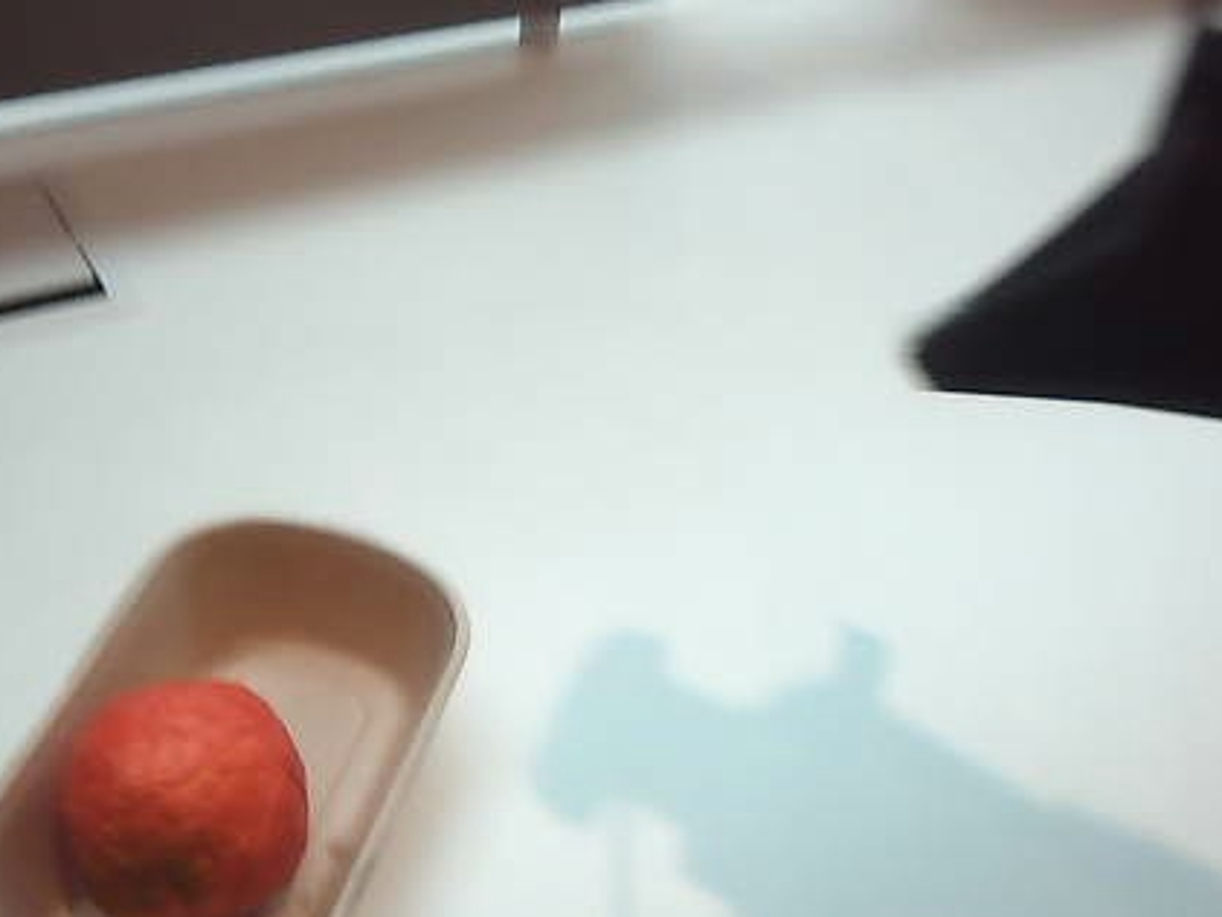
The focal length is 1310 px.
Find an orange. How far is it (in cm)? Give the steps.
Pixel: (184, 773)
Opposite edges: (62, 829), (304, 781)
Apparent size = sqrt((304 - 62)^2 + (829 - 781)^2) = 247 px
Actual size: about 6.9 cm
Depth = focal length * actual size / apparent size = 1310 * 6.9 / 247 = 36.6 cm
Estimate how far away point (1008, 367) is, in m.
0.278
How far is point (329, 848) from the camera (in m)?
0.445
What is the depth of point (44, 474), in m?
0.538
